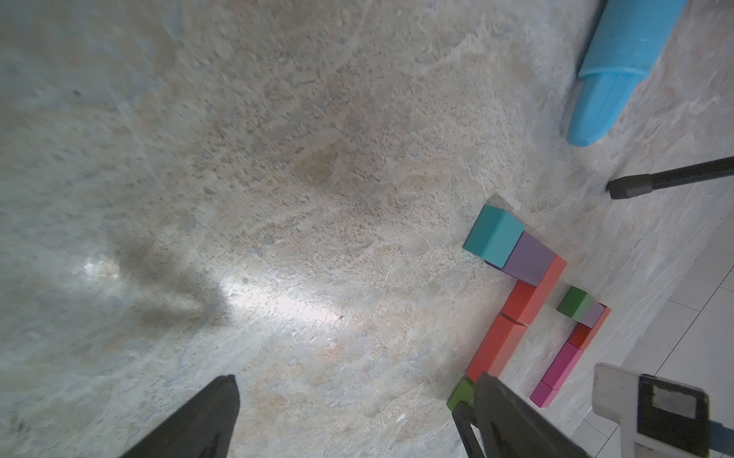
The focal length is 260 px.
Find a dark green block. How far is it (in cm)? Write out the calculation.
Position in the image: (574, 306)
Edge pixels: (568, 315), (584, 291)
Apparent size = √((584 − 568)² + (315 − 291)²) = 29 px
Physical size ≈ 2.9 cm
Distance = focal length × physical size ÷ apparent size = 260 × 2.9 ÷ 29 = 26.0 cm
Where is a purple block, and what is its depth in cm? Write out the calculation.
Position in the image: (531, 258)
Edge pixels: (518, 279), (540, 242)
Apparent size = √((540 − 518)² + (279 − 242)²) = 43 px
Physical size ≈ 2.9 cm
Distance = focal length × physical size ÷ apparent size = 260 × 2.9 ÷ 43 = 17.5 cm
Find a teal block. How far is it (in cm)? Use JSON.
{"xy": [498, 229], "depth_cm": 15.4}
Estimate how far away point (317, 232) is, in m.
0.11
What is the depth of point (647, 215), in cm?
30.9
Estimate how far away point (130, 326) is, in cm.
9.3
